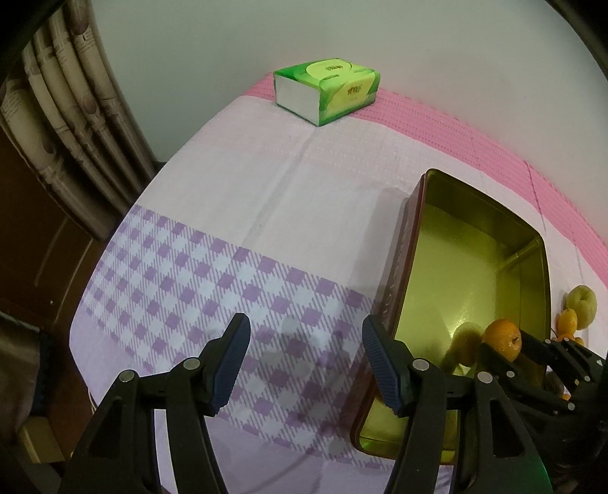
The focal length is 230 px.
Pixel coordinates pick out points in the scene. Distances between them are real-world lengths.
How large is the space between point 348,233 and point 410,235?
0.060 m

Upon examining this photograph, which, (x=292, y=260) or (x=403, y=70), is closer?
(x=292, y=260)

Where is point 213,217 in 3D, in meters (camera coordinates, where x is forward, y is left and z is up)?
(0.214, 0.089, 0.039)

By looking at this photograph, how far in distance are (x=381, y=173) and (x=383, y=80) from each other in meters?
0.255

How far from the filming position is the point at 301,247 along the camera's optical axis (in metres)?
0.201

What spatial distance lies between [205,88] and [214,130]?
13.80 inches

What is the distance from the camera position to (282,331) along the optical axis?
17.2 cm

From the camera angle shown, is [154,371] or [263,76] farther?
[263,76]

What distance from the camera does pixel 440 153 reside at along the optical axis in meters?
0.270

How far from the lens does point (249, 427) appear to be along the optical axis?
140 mm

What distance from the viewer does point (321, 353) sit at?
16.6 centimetres

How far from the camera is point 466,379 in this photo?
0.065 m

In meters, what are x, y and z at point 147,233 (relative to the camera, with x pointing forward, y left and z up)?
(0.206, 0.166, 0.025)

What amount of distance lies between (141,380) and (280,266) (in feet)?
0.467

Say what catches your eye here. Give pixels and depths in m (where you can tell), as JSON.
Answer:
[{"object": "curtain", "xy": [72, 114]}, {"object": "held mandarin", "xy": [504, 338]}, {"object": "tray", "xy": [395, 289], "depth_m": 0.155}]

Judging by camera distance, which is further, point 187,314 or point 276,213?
point 276,213

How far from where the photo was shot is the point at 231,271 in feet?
0.628

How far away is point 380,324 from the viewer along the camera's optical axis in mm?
104
